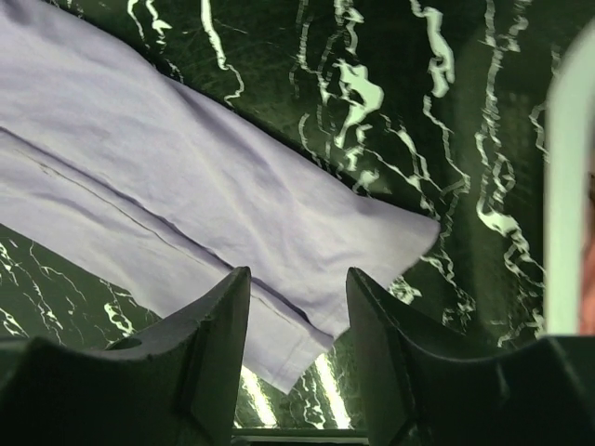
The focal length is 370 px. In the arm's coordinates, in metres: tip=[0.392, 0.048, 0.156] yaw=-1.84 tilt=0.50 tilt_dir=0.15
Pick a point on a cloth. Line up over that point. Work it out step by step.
Cloth: at (143, 181)
Going straight down, the gripper lands at: (337, 181)
Error right in the picture ≈ -0.166 m
Error up in the picture ≈ -0.012 m
Picture right, in the arm's axes = (cos(yaw), sin(yaw)) = (cos(-1.84), sin(-1.84)) = (-0.266, -0.964)
Picture up, in the arm's axes = (-sin(yaw), cos(yaw)) = (0.964, -0.266)
Move = error right * picture right + error up * picture up = -0.166 * (-0.266, -0.964) + (-0.012) * (0.964, -0.266) = (0.033, 0.163) m
New position = tip + move = (0.392, 0.048) + (0.033, 0.163) = (0.425, 0.211) m
Length of the move = sqrt(0.033^2 + 0.163^2) = 0.166 m
Lined up to begin with (within 0.02 m)? 0.166 >= 0.02, so no
